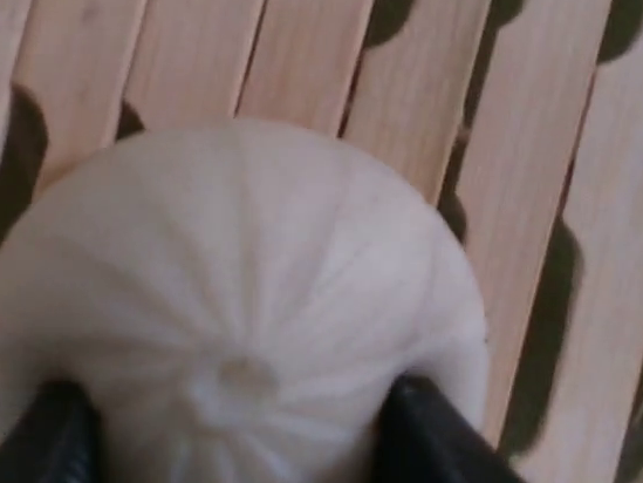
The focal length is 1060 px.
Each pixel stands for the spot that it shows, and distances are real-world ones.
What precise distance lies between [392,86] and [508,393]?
0.046 metres

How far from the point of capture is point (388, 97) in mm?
153

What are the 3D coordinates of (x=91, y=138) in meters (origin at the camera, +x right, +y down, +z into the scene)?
(-0.033, -0.015, 0.151)

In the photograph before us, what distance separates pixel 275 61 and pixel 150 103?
1.9 centimetres

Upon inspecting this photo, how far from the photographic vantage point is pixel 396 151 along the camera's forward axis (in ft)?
0.502

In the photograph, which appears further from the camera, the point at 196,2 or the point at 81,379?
the point at 196,2

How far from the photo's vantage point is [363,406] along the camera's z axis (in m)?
0.125

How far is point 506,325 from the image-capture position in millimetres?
153

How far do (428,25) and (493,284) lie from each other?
0.125ft

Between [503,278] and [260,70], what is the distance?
1.77 inches

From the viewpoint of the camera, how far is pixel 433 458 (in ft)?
0.328

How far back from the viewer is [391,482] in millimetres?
109

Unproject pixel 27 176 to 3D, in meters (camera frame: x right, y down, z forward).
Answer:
(-0.043, -0.009, 0.151)

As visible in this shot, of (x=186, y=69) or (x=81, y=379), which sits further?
(x=186, y=69)

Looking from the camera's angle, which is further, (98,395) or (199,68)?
(199,68)

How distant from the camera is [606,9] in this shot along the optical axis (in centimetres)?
15.5

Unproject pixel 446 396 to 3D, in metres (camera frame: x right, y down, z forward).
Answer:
(0.014, 0.018, 0.124)

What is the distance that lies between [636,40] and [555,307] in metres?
0.039

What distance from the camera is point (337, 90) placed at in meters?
0.152

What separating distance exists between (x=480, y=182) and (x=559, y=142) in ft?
0.040

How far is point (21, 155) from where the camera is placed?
0.495 ft
